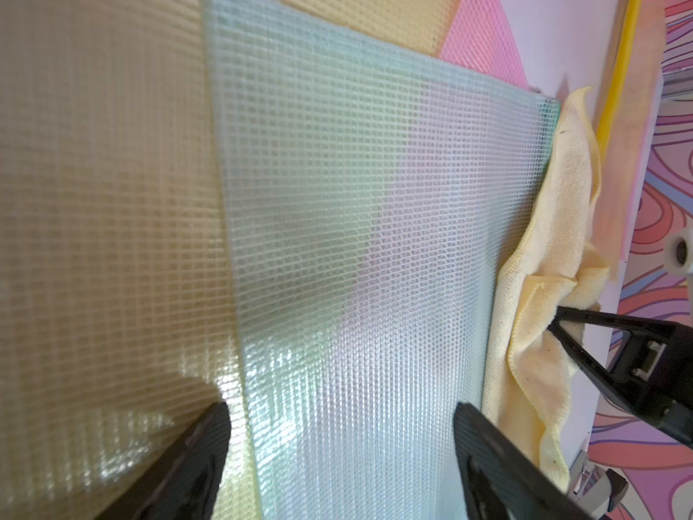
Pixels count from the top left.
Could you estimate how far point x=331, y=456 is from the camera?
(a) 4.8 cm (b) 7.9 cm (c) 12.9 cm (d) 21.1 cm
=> (c) 12.9 cm
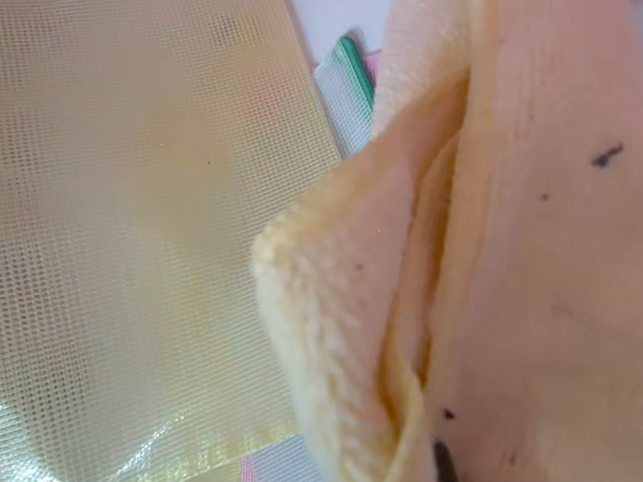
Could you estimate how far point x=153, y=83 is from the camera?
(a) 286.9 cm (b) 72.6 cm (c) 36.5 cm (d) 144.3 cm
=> (c) 36.5 cm
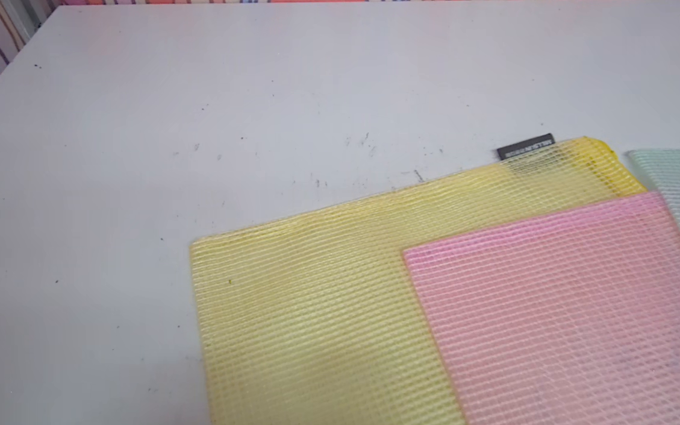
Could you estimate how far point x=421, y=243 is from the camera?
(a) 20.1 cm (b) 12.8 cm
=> (a) 20.1 cm
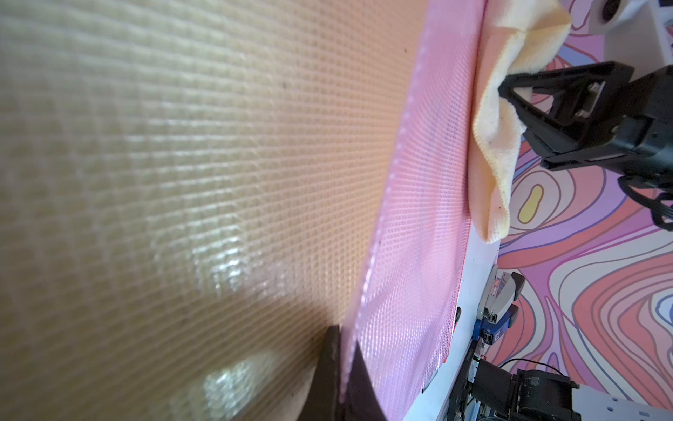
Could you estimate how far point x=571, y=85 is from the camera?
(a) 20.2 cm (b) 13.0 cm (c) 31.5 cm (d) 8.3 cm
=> (a) 20.2 cm
